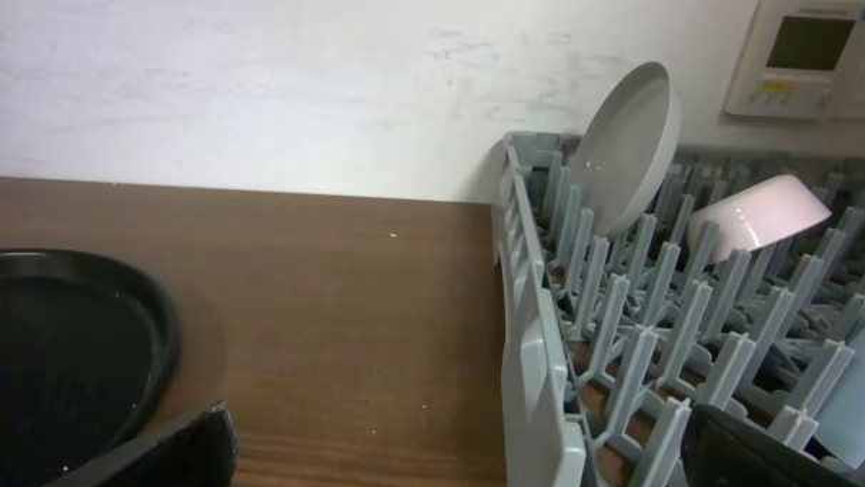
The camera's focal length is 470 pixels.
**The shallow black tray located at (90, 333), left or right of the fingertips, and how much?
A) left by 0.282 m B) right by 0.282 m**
A

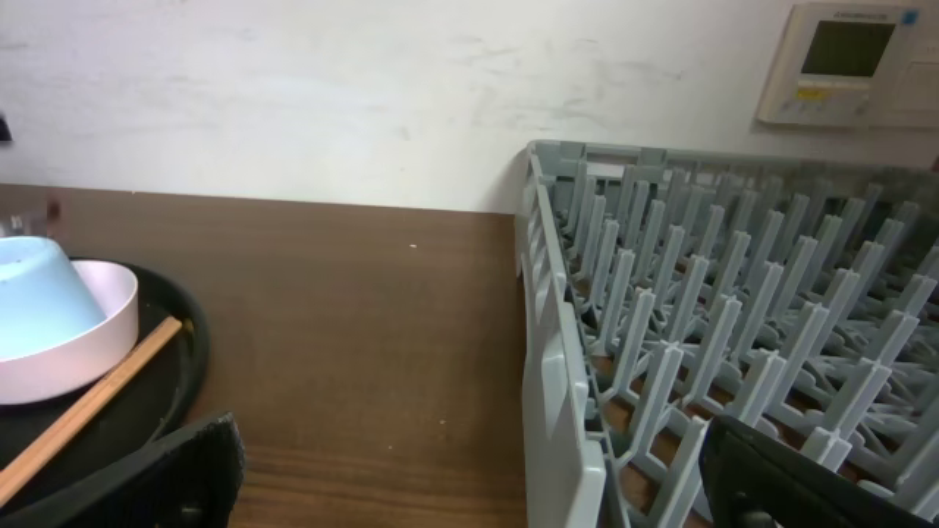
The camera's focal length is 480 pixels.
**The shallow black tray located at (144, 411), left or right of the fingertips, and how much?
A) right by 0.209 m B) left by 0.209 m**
B

